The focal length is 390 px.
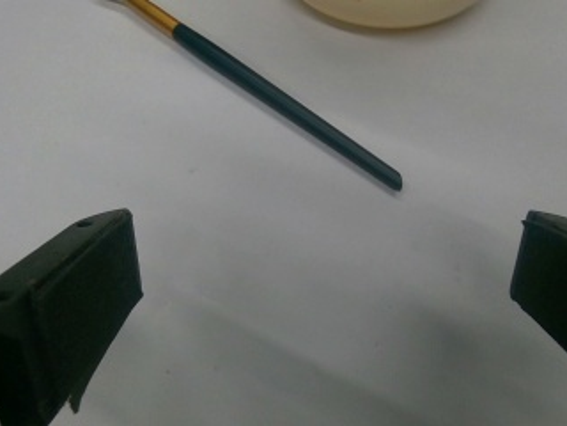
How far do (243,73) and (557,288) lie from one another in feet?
0.393

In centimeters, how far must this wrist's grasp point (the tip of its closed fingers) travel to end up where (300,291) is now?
1.9

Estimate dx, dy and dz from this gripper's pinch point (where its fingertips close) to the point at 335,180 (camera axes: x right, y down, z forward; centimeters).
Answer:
(0.6, -1.8, 1.9)

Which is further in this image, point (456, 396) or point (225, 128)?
point (225, 128)

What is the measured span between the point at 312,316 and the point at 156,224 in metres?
0.058

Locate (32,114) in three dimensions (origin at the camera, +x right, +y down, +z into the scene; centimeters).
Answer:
(-9.4, -3.7, 14.7)

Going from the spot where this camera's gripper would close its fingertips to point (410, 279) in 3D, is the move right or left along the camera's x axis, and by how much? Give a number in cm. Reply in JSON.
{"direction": "right", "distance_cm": 2.7}

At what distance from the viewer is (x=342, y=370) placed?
0.106 meters

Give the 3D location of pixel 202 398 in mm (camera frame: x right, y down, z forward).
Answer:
(-22, 50, 104)

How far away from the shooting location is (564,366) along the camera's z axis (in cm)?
10.4

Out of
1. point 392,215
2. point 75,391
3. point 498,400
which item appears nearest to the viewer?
point 75,391

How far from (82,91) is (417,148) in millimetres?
129

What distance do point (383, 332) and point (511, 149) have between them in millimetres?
81

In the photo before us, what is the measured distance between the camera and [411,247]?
0.120 meters

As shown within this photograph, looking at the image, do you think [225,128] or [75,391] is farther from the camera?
[225,128]

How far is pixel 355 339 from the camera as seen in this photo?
109mm

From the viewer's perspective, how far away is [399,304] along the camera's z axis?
113mm

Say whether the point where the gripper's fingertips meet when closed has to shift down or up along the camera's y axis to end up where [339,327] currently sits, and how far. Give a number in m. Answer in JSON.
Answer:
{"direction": "down", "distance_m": 0.027}

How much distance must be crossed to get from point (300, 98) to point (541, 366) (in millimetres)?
116

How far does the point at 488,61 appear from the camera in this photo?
152 millimetres

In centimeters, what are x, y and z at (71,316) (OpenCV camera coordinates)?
(-3.5, 1.7, 6.4)

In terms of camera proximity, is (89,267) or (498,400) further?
(498,400)

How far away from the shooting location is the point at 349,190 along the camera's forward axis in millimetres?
129

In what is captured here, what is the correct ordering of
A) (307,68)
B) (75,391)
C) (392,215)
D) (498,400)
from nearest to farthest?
(75,391)
(498,400)
(392,215)
(307,68)

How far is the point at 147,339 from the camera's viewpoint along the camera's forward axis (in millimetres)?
111

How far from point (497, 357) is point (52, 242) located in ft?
0.371

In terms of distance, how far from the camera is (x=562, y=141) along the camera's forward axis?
135mm
